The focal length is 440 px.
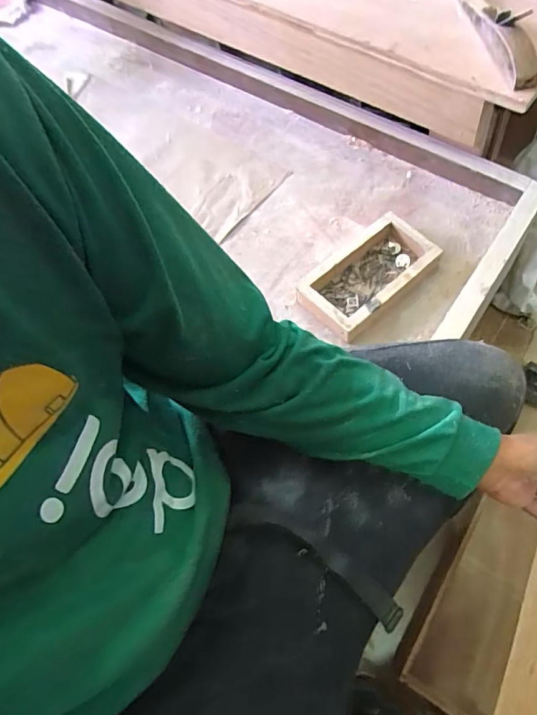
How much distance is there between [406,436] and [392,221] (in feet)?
1.429

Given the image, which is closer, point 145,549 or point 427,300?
point 145,549

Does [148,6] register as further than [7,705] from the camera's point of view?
Yes

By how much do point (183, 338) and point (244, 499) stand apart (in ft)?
0.713

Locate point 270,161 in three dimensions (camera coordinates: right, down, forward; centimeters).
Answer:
(2.5, -37.3, 86.2)

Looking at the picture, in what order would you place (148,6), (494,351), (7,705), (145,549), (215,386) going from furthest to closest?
(148,6) → (494,351) → (215,386) → (145,549) → (7,705)

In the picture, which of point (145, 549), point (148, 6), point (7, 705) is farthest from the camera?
point (148, 6)

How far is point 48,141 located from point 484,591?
943 mm

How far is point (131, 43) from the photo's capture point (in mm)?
1084

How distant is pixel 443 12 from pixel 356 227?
1.282 ft

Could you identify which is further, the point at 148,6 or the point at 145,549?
the point at 148,6

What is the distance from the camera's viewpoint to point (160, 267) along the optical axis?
29.8cm

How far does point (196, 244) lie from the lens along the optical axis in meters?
0.341

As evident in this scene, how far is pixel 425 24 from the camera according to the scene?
2.321 ft

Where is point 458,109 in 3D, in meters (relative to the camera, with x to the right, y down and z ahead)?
(0.318, -0.404, 0.669)

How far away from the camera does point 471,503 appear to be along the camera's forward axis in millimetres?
792

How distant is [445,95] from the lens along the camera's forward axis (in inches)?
26.19

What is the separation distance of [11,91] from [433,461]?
0.396 meters

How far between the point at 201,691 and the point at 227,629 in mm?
48

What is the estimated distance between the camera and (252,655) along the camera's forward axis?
410 millimetres

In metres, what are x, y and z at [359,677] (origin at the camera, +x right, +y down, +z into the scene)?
(0.176, 0.568, 0.769)

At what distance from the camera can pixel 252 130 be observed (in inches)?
36.63

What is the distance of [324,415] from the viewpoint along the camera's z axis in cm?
40.6
